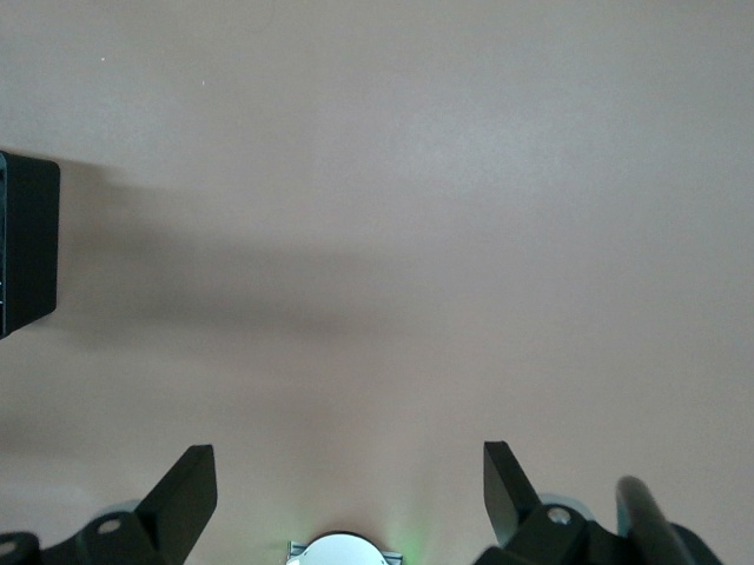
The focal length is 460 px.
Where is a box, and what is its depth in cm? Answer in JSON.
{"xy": [26, 241], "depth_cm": 58.9}
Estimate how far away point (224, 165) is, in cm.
63.0
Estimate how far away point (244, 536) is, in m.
0.752
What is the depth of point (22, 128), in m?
0.631
